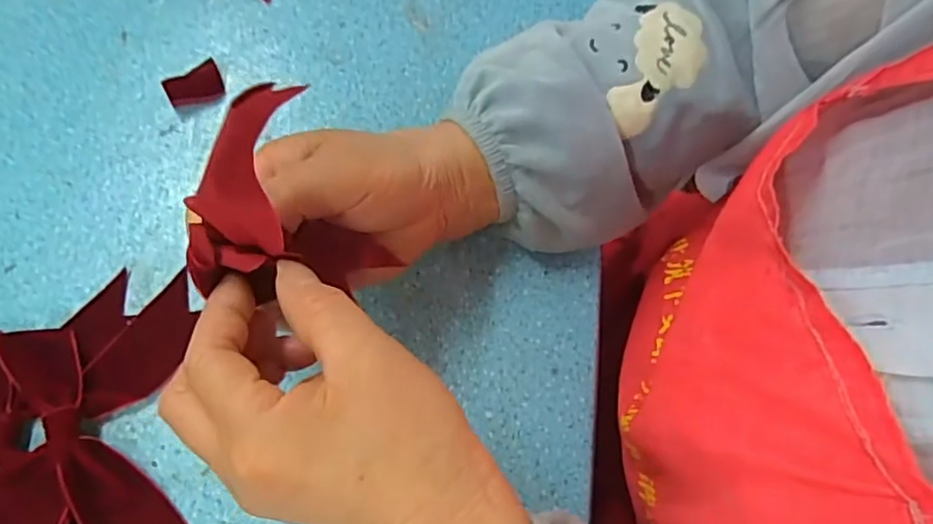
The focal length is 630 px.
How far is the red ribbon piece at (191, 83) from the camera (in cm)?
38.0
